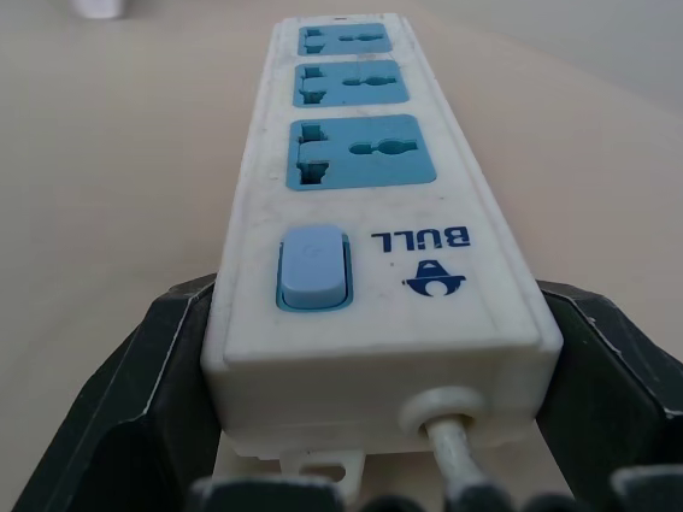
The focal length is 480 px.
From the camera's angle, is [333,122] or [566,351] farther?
[333,122]

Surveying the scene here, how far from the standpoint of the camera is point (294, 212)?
9.0 centimetres

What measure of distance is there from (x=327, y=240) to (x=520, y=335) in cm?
3.3

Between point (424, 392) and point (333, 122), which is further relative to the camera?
point (333, 122)

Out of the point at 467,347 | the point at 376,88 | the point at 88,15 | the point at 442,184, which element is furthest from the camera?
the point at 88,15

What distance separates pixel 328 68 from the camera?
142 mm

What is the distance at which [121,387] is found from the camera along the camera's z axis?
6.0cm

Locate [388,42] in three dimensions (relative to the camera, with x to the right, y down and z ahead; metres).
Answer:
(0.016, -0.073, 0.161)

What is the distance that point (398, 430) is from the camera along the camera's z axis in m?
0.08

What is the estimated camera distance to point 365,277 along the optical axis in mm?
78

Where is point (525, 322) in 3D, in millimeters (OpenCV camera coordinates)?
(27, 10, 70)

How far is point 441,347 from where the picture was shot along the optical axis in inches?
2.70

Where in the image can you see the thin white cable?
(451,449)

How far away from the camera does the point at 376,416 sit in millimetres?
76

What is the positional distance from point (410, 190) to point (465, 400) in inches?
1.64

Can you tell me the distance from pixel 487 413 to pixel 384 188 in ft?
0.15

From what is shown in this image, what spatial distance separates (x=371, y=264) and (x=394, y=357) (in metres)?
0.02

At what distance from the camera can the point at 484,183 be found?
0.314ft
